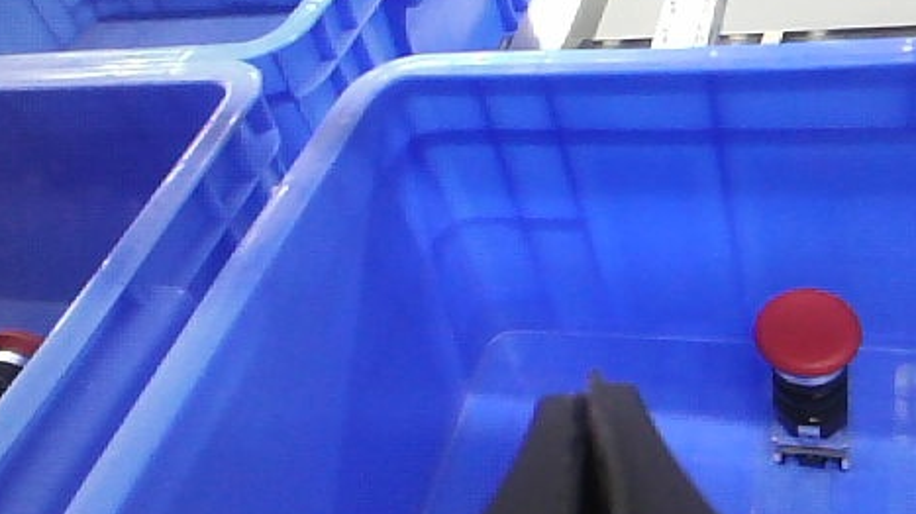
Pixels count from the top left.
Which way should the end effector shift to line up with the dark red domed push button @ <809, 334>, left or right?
right
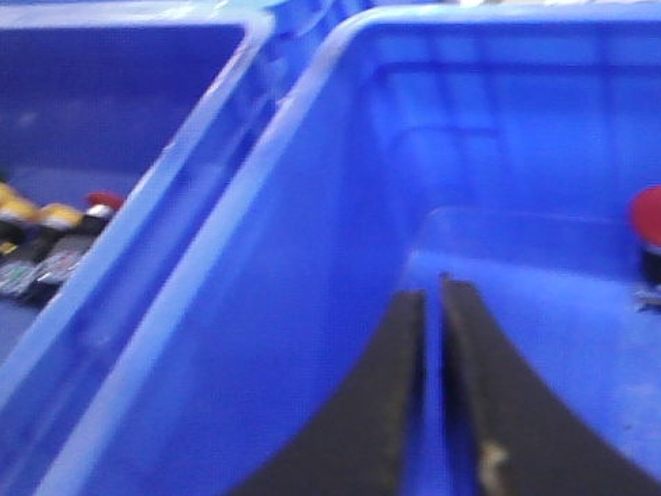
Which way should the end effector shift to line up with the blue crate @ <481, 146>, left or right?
right
